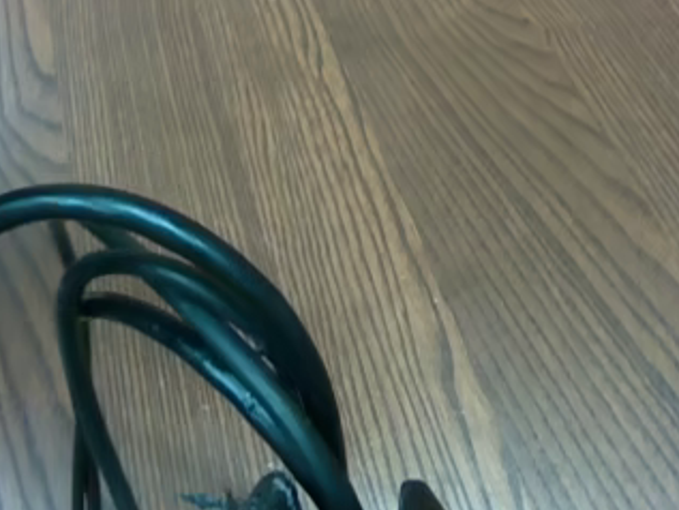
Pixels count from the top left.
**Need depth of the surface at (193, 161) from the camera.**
About 37.8 cm

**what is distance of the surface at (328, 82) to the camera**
About 40.4 cm

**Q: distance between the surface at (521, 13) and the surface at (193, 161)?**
About 22.1 cm

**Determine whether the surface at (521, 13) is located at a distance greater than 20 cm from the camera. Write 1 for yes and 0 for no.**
1

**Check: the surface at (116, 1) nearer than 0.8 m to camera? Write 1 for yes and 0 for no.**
1

